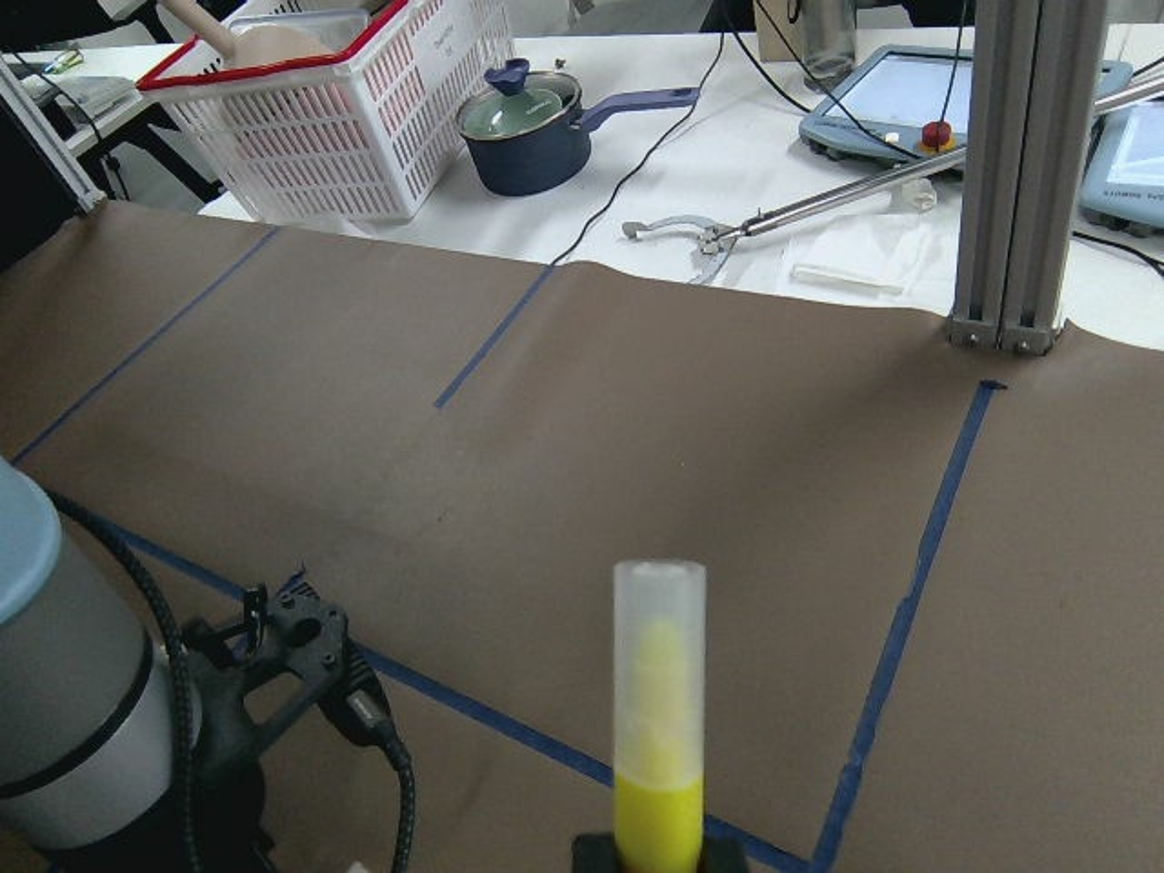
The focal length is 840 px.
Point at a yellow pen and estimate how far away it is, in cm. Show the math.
Location: (661, 595)
Opposite edges: (615, 716), (702, 716)
Span in pixels = 702 - 615 = 87 px
Real span ≈ 1.4 cm
Distance = focal length * real span / span in pixels = 840 * 1.4 / 87 = 13.5 cm
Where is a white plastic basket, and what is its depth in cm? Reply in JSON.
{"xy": [346, 135], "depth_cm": 104.2}
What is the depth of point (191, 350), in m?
0.867
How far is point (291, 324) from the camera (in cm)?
85.0
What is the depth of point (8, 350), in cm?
97.3
